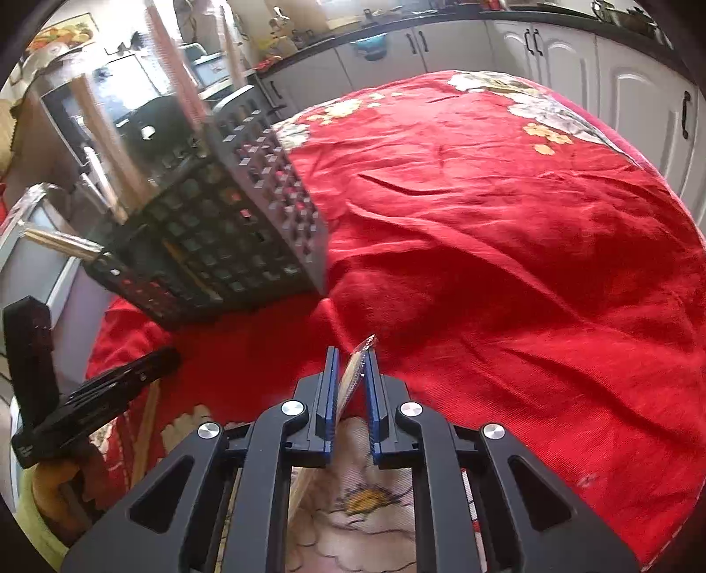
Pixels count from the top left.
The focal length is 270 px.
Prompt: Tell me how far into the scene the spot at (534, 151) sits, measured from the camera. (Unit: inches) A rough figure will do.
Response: 6 in.

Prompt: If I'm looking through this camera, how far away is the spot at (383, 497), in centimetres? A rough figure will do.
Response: 9 cm.

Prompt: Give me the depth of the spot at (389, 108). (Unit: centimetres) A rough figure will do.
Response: 30 cm.

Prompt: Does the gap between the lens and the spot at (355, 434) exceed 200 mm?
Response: Nope.

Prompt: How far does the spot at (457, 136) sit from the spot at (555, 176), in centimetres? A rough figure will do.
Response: 11 cm.

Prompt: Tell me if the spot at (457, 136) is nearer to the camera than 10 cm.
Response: Nope.

